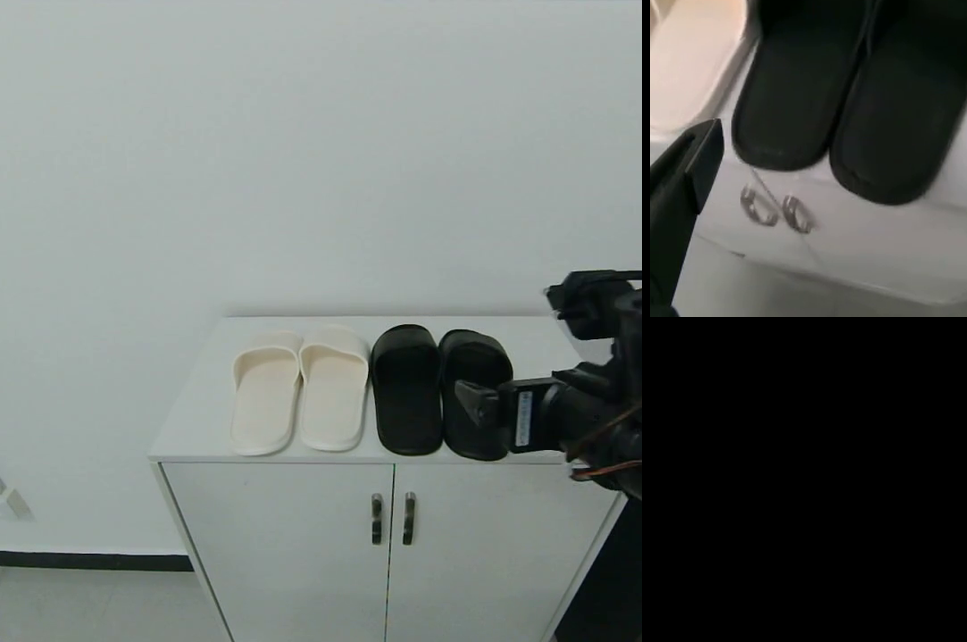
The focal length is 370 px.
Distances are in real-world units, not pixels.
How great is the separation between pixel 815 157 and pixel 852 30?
0.367ft

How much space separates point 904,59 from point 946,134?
0.232ft

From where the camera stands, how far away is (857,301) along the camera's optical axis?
101.9 centimetres

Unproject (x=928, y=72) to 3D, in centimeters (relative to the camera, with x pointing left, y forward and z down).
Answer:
(-9.6, 28.7, -6.9)

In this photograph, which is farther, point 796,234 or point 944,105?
point 796,234

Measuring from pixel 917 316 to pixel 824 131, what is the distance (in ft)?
2.873

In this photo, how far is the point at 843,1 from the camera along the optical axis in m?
0.308

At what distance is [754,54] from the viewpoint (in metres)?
0.345

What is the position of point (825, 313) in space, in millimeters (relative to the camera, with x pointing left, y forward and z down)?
(-49, 1022, 427)

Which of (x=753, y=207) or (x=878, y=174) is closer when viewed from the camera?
(x=878, y=174)

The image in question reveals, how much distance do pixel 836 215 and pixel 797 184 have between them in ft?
0.261

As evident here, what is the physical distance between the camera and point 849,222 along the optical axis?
1.314ft

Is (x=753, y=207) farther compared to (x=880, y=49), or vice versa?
(x=753, y=207)

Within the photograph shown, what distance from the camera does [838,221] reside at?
40.6cm

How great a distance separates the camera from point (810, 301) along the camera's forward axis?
3.404 feet

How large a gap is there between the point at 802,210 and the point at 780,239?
8.65 inches

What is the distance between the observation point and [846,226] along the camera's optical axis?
41.8 centimetres

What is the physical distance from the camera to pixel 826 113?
28.9cm

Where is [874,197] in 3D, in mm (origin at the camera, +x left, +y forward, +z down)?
(-49, 272, 29)

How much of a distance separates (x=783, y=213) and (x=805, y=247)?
0.222m

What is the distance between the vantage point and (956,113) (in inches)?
10.94
